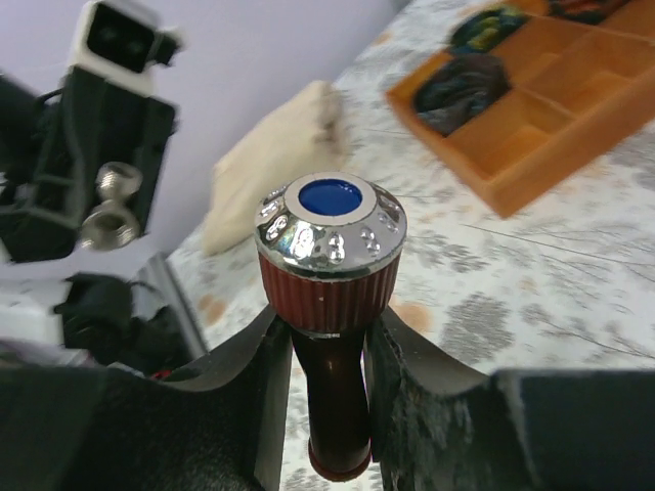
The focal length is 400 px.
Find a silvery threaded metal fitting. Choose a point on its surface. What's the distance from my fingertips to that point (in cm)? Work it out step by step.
Where the fingertips would meet: at (329, 300), depth ≈ 14.9 cm
Silvery threaded metal fitting: at (331, 230), depth ≈ 8.8 cm
Ahead = object depth - fingertip depth = 8.8 - 14.9 = -6.1 cm
Right of the fingertips ≈ 0.1 cm
Down from the fingertips ≈ -2.3 cm
Straight-line distance = √(ahead² + right² + down²) = √((-6.1)² + 0.1² + (-2.3)²) = 6.5 cm
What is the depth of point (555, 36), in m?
0.411
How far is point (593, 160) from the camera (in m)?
0.336
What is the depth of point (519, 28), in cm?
43.0
